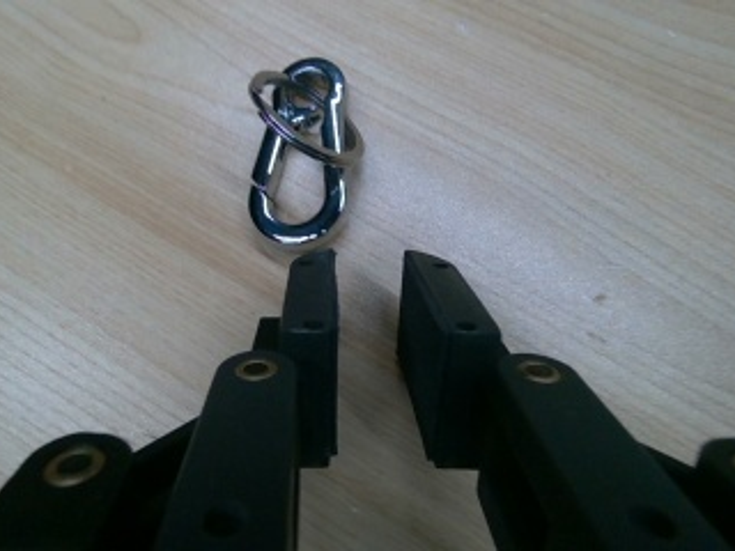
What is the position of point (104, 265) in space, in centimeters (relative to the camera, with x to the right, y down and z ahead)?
(-6.2, -0.2, 11.2)

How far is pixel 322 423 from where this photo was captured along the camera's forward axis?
0.250ft

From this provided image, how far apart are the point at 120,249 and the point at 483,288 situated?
0.278 feet

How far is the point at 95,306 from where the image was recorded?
10.9cm

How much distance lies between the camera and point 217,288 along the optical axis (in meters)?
0.112

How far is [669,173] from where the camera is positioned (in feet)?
0.415

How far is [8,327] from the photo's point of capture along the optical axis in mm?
107

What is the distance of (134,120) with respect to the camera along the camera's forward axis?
122 millimetres

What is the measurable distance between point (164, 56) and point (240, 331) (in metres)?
0.077

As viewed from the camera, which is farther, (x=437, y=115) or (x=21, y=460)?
(x=437, y=115)

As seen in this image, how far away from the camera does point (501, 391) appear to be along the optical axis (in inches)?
2.73

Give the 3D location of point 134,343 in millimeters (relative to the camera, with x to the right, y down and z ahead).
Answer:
(-52, 15, 107)

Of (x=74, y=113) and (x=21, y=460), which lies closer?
(x=21, y=460)

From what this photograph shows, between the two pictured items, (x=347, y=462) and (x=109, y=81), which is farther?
(x=109, y=81)

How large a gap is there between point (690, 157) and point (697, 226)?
18 mm

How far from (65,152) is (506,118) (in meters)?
0.111

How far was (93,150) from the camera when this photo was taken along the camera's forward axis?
12.0cm
